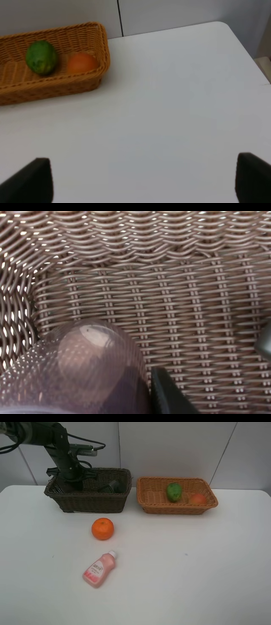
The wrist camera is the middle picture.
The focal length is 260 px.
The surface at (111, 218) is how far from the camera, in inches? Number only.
7.5
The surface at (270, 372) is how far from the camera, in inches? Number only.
8.2
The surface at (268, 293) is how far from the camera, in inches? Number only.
8.4
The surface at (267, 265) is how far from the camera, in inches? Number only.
8.5
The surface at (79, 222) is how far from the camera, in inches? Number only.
7.5
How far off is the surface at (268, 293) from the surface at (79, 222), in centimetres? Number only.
16.0
